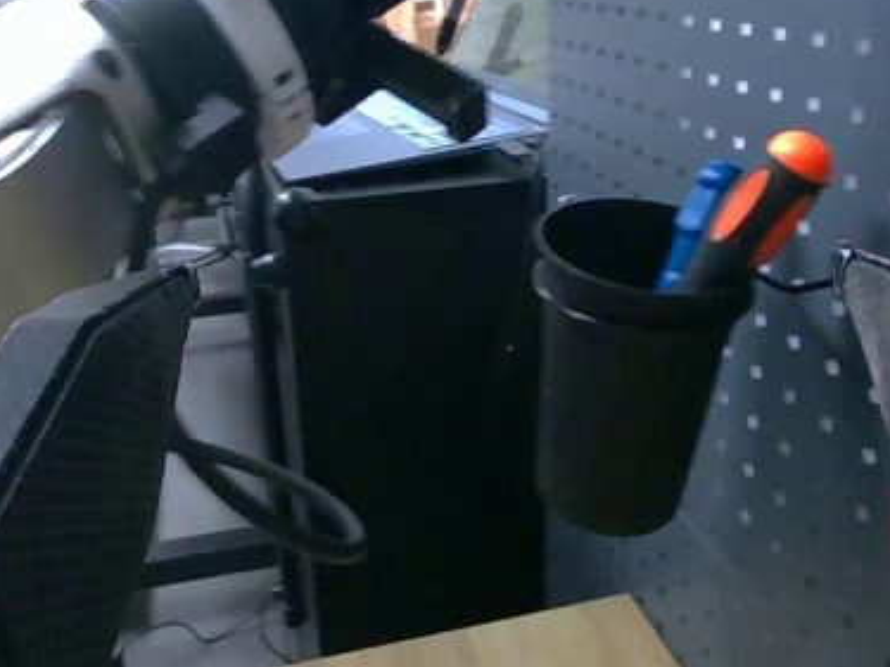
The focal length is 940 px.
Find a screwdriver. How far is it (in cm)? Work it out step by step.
Location: (763, 212)
Endpoints: (708, 289), (815, 135)
Span in pixels = √((815 − 708)² + (289 − 135)²) = 188 px
Physical span ≈ 6.9 cm
Depth = focal length × physical span ÷ span in pixels = 940 × 6.9 ÷ 188 = 34.5 cm
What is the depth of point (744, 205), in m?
0.351
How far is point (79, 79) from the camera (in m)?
0.193
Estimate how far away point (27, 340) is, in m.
0.080
